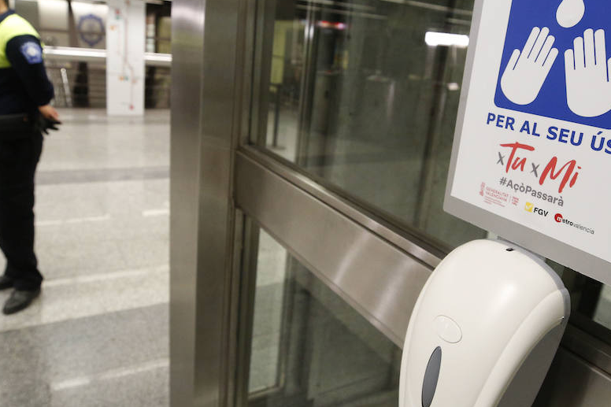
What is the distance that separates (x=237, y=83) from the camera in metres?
1.29

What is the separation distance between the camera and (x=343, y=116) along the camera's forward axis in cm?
164

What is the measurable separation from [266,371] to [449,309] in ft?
4.55

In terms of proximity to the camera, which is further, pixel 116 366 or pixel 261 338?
pixel 116 366

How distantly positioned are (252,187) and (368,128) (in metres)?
0.55

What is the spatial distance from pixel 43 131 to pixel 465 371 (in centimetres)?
250

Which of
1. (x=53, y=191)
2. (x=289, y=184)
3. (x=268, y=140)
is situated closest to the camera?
(x=289, y=184)

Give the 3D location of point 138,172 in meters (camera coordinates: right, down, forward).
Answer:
(-1.74, -0.32, 5.16)

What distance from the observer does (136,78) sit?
8.19 m

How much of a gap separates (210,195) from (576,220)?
107cm

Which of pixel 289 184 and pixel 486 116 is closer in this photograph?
pixel 486 116

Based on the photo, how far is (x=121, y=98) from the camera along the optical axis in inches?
326

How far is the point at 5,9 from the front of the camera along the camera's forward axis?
2.23 meters

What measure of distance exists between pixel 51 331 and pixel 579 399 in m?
2.58

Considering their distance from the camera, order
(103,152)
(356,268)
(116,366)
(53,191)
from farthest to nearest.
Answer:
(103,152) > (53,191) > (116,366) > (356,268)

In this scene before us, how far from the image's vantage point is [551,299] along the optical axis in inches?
17.1

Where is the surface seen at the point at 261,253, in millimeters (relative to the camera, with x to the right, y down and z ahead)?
(-135, 153, 1519)

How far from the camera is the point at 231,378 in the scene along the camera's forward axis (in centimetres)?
158

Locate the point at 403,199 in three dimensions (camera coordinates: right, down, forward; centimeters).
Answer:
(32, -1, 159)

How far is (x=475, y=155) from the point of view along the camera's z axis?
0.51 m

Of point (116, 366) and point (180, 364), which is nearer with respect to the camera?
point (180, 364)

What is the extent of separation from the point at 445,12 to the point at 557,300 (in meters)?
1.18

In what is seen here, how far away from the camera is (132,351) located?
2425mm
